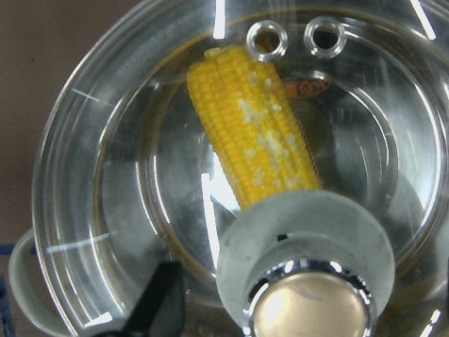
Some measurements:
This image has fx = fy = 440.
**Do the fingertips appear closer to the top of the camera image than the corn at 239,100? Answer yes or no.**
no

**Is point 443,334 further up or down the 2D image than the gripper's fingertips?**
down

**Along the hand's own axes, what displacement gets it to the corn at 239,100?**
3.4cm left, then 5.4cm up, then 8.0cm forward

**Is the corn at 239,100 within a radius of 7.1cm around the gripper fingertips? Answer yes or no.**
no

